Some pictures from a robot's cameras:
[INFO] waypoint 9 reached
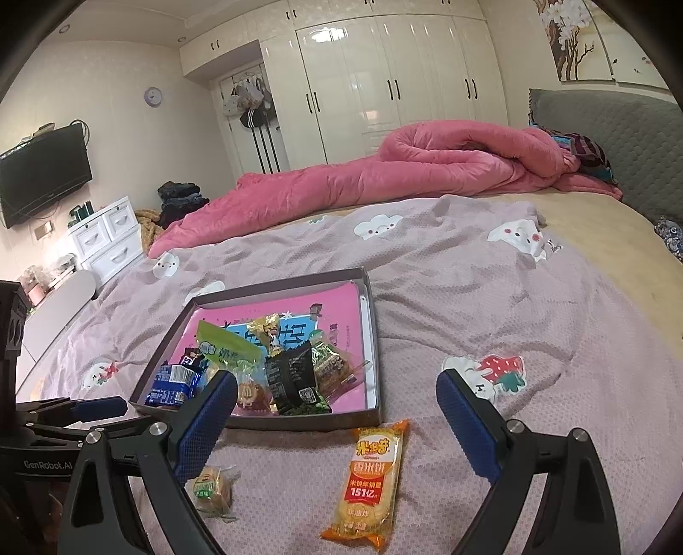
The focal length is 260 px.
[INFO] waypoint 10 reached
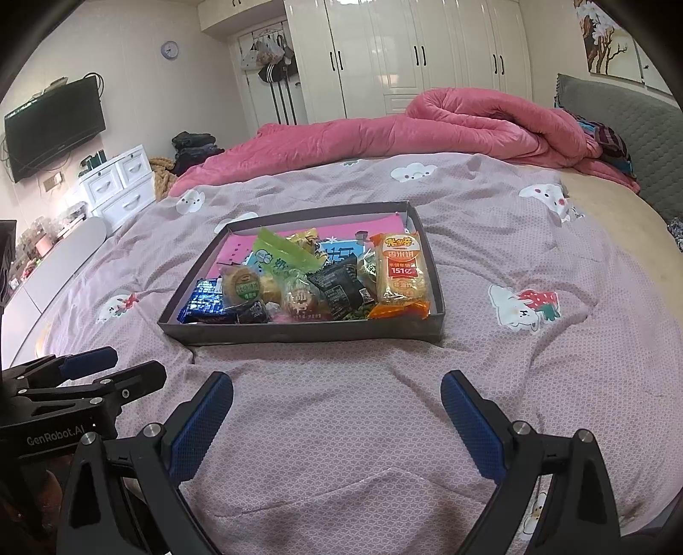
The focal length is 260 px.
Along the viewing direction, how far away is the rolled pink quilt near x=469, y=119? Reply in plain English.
Around 68.1 centimetres.
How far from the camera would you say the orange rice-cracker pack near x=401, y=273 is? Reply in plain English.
21.3 centimetres or so.
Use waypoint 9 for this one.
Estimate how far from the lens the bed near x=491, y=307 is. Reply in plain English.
Somewhere near 27.6 centimetres.
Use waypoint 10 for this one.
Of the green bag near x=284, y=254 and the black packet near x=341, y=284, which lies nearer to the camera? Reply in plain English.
The black packet is nearer.
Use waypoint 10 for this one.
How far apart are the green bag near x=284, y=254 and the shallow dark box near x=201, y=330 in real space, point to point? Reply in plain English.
Best guess: 11.8 centimetres.
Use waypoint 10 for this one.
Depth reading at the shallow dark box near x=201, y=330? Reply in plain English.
Roughly 23.7 centimetres from the viewpoint.
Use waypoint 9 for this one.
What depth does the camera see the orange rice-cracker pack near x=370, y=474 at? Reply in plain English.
Depth: 15.0 centimetres.
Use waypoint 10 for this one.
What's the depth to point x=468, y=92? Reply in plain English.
I'd say 64.8 centimetres.
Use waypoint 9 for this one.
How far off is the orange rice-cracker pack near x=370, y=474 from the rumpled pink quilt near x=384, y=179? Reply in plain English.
I get 73.3 centimetres.
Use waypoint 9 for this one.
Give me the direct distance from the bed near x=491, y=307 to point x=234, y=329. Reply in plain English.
Approximately 34.6 centimetres.
